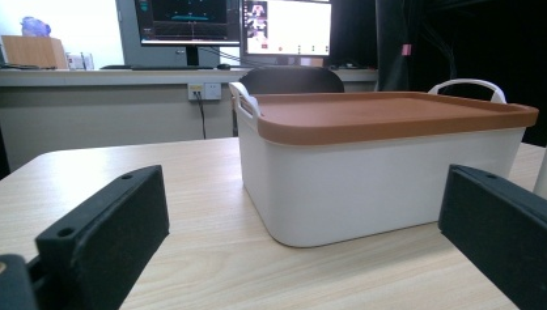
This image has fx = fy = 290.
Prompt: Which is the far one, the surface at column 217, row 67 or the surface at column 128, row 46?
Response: The surface at column 128, row 46

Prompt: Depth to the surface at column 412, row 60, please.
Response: 1.43 m

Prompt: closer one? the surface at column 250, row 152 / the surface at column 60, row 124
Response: The surface at column 250, row 152

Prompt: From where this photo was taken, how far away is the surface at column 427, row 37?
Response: 1.44 m

